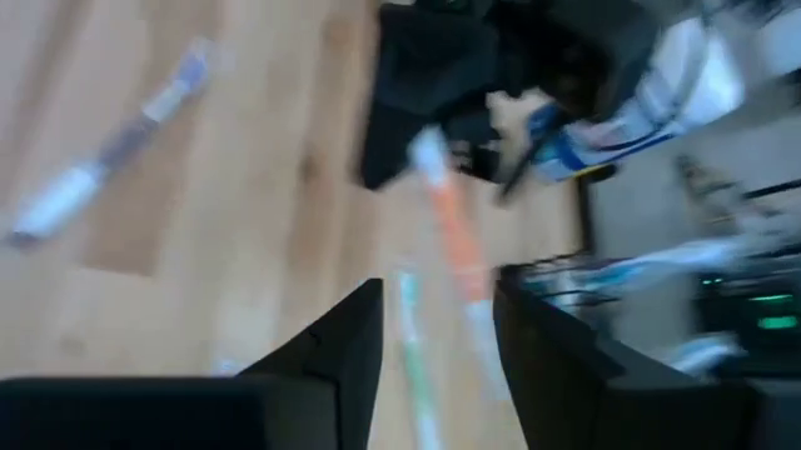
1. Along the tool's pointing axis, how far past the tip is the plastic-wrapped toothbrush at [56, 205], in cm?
About 15.0 centimeters along the axis.
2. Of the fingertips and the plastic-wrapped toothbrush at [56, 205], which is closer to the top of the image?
The plastic-wrapped toothbrush at [56, 205] is nearer the top of the image than the fingertips.
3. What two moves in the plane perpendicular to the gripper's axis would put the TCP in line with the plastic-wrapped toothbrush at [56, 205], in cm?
Go 23.2 centimeters to the left and 2.3 centimeters down.
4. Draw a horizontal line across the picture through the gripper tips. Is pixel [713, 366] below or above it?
Pixel [713, 366] appears below the gripper tips in the picture.
